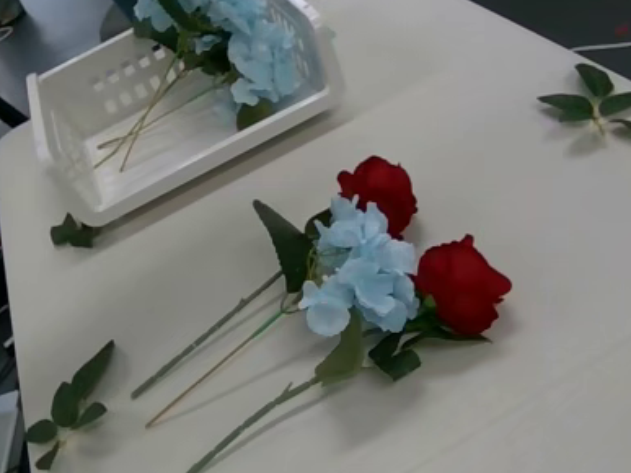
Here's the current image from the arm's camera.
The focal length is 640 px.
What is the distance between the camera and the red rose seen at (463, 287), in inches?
20.1 in or so.

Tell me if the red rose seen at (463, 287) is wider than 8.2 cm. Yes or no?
no

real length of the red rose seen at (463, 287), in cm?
About 7.9 cm, I think.

